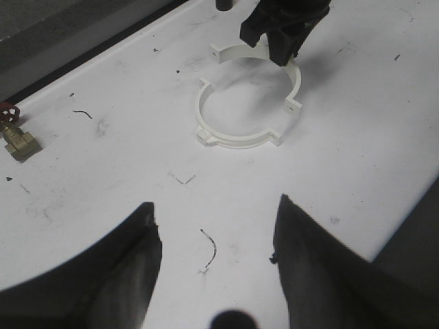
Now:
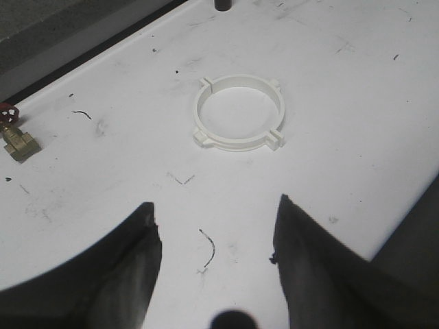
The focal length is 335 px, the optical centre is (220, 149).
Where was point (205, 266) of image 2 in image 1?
[206, 267]
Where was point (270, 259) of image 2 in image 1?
[270, 259]
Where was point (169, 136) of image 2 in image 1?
[169, 135]
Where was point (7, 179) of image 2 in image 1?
[8, 178]
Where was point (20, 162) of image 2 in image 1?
[21, 162]
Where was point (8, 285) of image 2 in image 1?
[8, 285]
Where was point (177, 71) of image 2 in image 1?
[178, 71]
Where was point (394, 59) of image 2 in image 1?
[396, 59]
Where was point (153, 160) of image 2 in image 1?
[154, 159]
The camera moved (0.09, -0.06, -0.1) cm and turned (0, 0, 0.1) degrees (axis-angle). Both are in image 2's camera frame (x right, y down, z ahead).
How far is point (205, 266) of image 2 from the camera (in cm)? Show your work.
In image 1: (206, 267)
Lens distortion: small
With the camera's turn undone = (206, 267) rotated by (0, 0, -0.1) degrees = (206, 267)
Disparity in x = 206 - 205 = 1 px, too small to triangulate
Depth by eye ≈ 35.7 cm
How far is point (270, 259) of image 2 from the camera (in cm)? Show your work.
In image 1: (270, 259)
Lens distortion: small
With the camera's turn undone = (270, 259) rotated by (0, 0, -0.1) degrees = (270, 259)
Disparity in x = 270 - 270 = 0 px, too small to triangulate
Depth by eye ≈ 35.7 cm
